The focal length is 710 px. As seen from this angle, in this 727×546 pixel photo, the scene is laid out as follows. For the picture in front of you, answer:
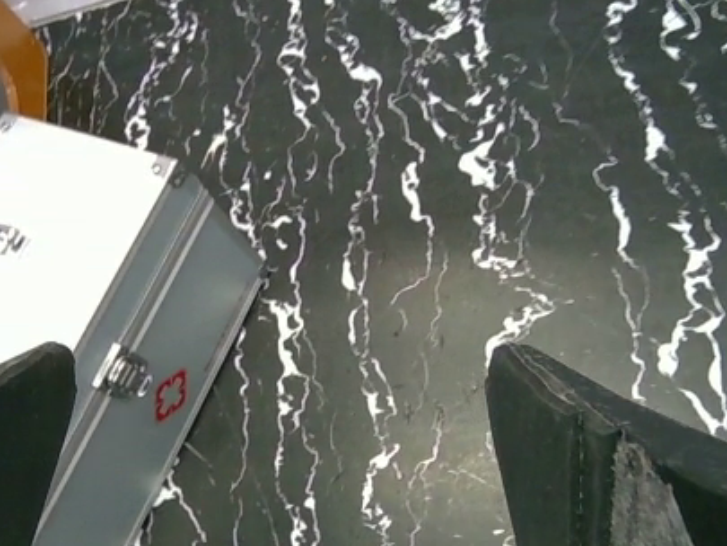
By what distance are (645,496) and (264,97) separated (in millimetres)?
584

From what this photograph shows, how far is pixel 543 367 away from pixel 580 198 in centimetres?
41.8

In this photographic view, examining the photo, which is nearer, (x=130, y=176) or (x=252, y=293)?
(x=130, y=176)

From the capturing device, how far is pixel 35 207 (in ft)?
1.395

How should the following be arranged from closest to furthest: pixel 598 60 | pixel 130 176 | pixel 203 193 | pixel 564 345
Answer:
pixel 130 176, pixel 203 193, pixel 564 345, pixel 598 60

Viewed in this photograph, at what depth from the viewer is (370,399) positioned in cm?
49.6

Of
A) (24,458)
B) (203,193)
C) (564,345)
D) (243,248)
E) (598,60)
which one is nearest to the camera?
(24,458)

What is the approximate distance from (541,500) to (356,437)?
1.242ft

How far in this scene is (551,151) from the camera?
53.8cm

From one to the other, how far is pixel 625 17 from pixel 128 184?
1.340 feet

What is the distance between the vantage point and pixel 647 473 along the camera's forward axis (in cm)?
8.4

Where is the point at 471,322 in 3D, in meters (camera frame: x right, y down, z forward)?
(0.075, 0.035, 0.501)

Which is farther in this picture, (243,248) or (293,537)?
(243,248)

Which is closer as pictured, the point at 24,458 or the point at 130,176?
the point at 24,458

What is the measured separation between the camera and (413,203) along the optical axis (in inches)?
21.59

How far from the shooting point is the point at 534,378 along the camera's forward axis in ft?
0.401

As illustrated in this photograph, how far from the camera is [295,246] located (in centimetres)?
55.8

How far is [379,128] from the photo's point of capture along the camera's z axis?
584 millimetres

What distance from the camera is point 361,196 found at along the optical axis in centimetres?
56.2

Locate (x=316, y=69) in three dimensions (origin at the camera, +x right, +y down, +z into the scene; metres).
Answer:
(-0.042, -0.180, 0.625)

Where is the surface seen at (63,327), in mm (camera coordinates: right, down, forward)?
(-169, 31, 386)

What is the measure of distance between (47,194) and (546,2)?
42.4cm

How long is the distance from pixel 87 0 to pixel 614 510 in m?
0.790
